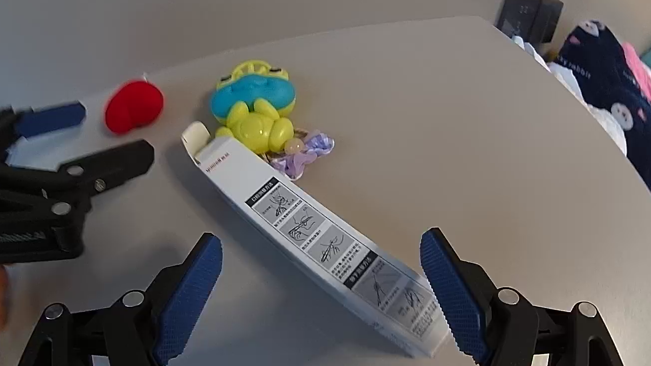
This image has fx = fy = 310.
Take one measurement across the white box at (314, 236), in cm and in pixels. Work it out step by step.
Physical size ≈ 2.7 cm
Endpoints: (295, 262), (332, 212)
Apparent size = sqrt((332 - 295)^2 + (262 - 212)^2) = 62 px
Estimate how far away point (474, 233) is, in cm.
15.3
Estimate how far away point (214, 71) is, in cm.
24.1
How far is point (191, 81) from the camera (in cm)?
23.4
